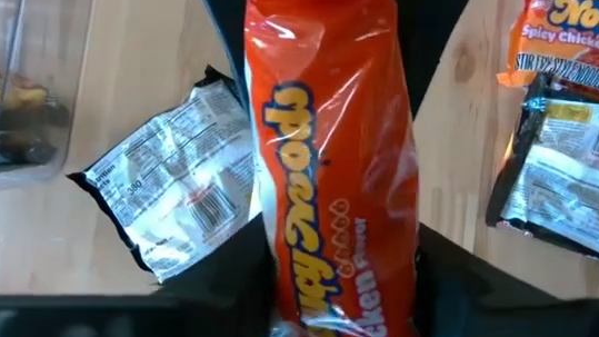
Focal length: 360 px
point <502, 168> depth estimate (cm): 29.6
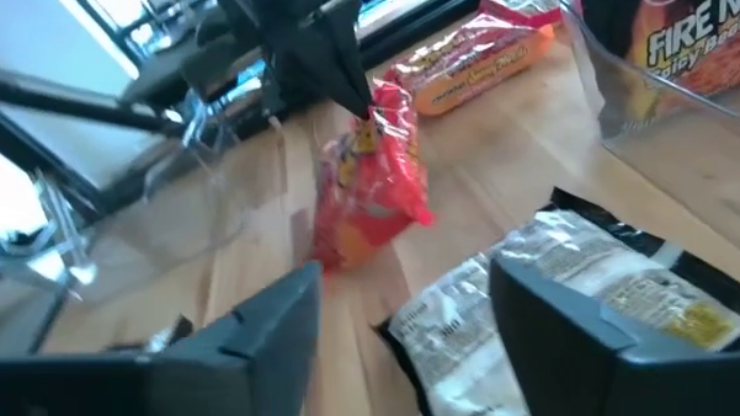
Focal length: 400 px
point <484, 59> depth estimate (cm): 36.5
